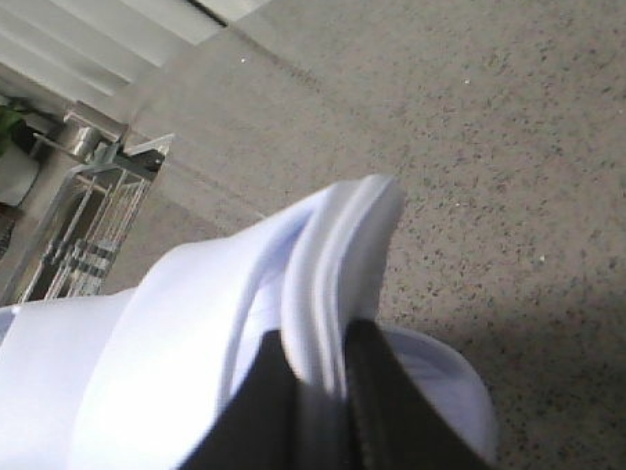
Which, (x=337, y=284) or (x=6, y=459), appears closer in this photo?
(x=337, y=284)

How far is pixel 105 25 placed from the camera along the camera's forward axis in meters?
1.084

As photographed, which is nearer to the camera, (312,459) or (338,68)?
(312,459)

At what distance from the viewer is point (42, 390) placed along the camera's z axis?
23.1cm

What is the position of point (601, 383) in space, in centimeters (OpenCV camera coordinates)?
(11.2, 5.7, 26.8)

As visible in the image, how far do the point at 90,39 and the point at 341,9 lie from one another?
67.3cm

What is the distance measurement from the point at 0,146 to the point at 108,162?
66.1 cm

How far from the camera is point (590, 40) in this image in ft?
1.168

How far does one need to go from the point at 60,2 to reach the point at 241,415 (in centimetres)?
111.6

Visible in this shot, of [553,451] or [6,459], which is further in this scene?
[553,451]

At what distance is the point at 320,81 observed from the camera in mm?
607

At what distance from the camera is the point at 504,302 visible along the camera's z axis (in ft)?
1.060

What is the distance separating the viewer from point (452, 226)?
1.237 feet

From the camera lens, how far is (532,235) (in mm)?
327

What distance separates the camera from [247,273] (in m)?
0.141

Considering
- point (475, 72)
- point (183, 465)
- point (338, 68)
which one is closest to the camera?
point (183, 465)

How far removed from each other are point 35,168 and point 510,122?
1.558m

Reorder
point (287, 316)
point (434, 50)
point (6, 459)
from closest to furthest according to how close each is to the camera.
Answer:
point (287, 316) → point (6, 459) → point (434, 50)

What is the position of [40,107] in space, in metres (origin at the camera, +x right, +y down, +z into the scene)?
(-0.660, -0.310, 1.645)

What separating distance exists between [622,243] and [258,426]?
0.247 m

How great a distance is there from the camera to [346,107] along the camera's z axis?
0.543 metres

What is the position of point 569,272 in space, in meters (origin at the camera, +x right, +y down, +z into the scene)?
(0.114, 0.016, 0.302)

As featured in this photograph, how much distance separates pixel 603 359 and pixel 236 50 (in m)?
0.683
